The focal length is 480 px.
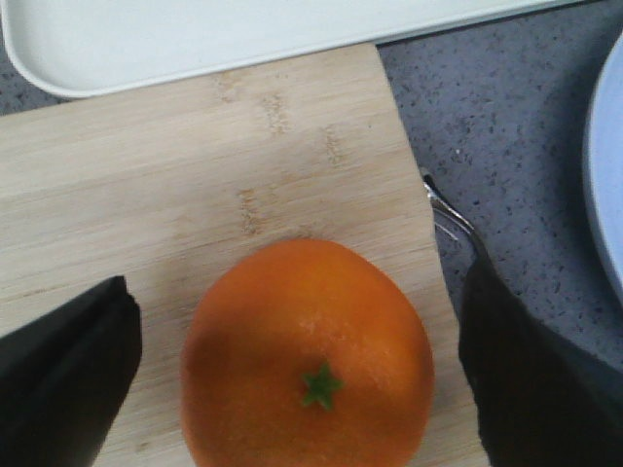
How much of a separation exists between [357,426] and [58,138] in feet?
0.50

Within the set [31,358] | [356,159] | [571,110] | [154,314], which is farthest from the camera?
[571,110]

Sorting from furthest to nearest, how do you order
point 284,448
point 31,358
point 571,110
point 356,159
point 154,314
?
1. point 571,110
2. point 356,159
3. point 154,314
4. point 284,448
5. point 31,358

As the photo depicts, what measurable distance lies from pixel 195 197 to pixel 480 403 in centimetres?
12.7

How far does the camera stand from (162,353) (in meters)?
0.17

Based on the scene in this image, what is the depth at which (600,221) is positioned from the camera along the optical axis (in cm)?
17.9

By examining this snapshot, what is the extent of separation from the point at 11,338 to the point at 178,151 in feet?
0.41

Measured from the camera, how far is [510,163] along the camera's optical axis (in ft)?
0.71

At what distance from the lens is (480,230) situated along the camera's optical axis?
0.671 ft

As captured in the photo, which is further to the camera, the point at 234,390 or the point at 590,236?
the point at 590,236

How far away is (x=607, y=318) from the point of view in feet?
0.66

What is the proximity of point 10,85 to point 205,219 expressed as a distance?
0.11m

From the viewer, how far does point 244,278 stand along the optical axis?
13.4cm

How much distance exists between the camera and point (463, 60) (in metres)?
0.23

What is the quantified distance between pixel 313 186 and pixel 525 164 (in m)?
0.10

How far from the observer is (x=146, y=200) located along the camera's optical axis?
18.3cm

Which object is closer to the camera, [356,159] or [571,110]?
[356,159]

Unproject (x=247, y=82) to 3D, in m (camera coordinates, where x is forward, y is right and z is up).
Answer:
(0.198, -0.027, 0.054)

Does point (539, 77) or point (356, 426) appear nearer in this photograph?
point (356, 426)

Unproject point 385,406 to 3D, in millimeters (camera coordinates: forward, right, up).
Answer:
(121, 19, -49)

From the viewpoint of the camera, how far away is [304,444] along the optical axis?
0.12 m

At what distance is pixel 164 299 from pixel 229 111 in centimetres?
7.8

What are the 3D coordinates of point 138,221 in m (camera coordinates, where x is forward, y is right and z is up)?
(0.181, -0.066, -0.004)
